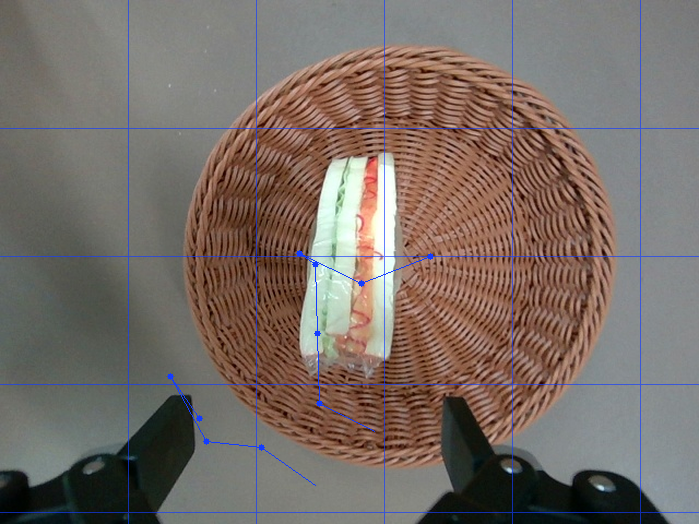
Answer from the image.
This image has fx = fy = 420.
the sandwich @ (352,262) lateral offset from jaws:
Right 12 mm
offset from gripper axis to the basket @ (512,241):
Right 134 mm; up 45 mm
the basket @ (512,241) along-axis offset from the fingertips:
165 mm
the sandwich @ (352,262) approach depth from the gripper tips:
90 mm
